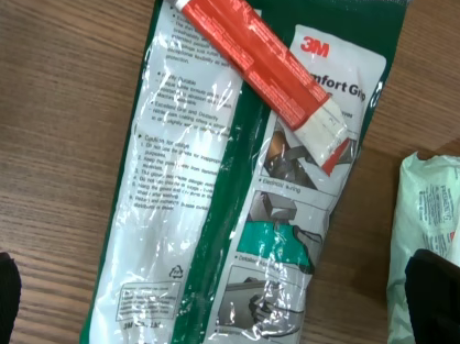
Left/right offset of the white instruction-printed pack at pixel [228, 196] with respect to the end effector, in millimetres?
Answer: 5 mm right
In the photo, does the pale green wipes packet at pixel [448, 213] appear to the left of the hand? Answer yes or no.
Answer: no
Along the approach direction, how far is the pale green wipes packet at pixel [448, 213] past the fingertips, in millimetres?
Answer: 97 mm
